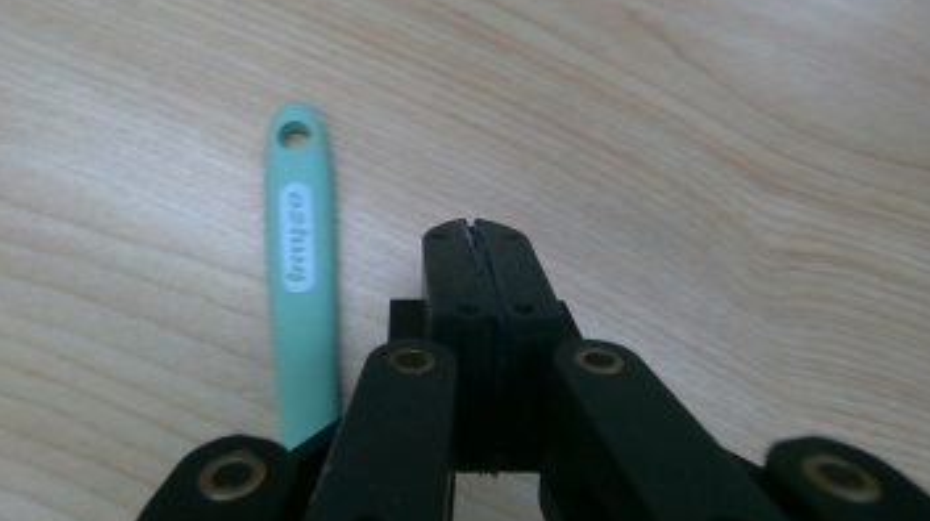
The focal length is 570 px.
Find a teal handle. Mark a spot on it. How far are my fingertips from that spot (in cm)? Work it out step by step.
Where the fingertips would meet: pixel (465, 264), depth ≈ 11.2 cm
Teal handle: pixel (299, 169), depth ≈ 12.8 cm
Forward = object depth - fingertip depth = 12.8 - 11.2 = 1.6 cm
Right of the fingertips ≈ -3.6 cm
Down from the fingertips ≈ -2.0 cm
Distance = √(forward² + right² + down²) = √(1.6² + (-3.6)² + (-2.0)²) = 4.4 cm
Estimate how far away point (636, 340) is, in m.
0.129
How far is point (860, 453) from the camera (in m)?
0.057
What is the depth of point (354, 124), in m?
0.140
